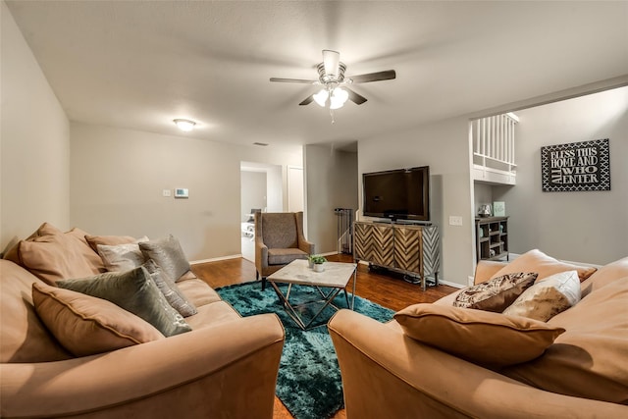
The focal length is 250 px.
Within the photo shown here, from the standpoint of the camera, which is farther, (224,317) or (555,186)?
(555,186)

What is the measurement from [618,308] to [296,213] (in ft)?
11.1

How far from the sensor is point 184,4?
4.79 feet

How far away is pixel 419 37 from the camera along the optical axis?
1759 mm

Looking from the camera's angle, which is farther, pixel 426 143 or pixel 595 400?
pixel 426 143

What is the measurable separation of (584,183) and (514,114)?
5.25 feet

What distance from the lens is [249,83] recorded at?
2430 mm

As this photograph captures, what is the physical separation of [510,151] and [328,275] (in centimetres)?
451

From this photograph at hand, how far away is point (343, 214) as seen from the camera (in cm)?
571

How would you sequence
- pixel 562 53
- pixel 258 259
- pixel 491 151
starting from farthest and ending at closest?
pixel 491 151, pixel 258 259, pixel 562 53

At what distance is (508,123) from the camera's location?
179 inches

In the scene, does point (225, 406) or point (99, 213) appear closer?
point (225, 406)

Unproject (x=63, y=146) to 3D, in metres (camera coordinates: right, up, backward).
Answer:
(-3.15, 0.79, -3.13)

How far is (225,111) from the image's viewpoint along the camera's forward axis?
3168mm

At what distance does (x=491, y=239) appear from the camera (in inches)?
165

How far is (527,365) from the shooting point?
0.71m

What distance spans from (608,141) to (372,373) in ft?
17.4

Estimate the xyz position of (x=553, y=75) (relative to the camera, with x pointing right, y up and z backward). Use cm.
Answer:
(221, 124, -229)

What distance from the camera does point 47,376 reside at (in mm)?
659

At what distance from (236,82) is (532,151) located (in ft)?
16.9

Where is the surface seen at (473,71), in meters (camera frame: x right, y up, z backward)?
(1.42, 1.23, -2.22)

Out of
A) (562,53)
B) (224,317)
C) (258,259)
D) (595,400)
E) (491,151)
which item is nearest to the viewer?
(595,400)

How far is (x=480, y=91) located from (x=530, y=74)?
1.37ft
